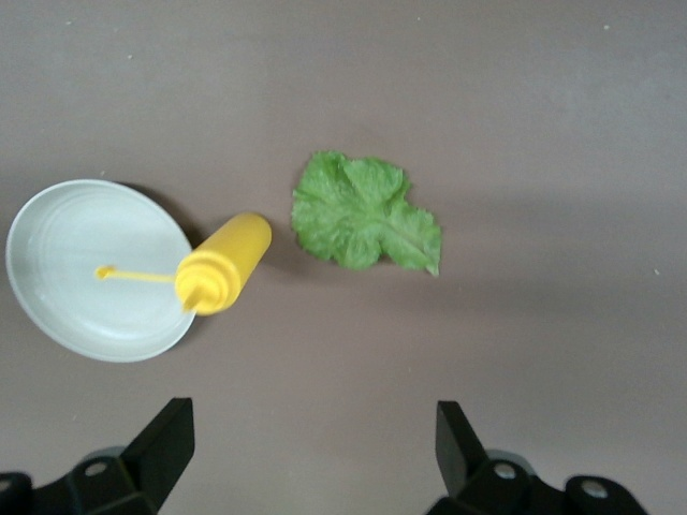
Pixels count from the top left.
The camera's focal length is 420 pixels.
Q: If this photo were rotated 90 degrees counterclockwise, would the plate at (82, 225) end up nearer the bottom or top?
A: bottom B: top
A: A
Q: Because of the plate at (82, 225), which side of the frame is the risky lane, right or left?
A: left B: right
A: A
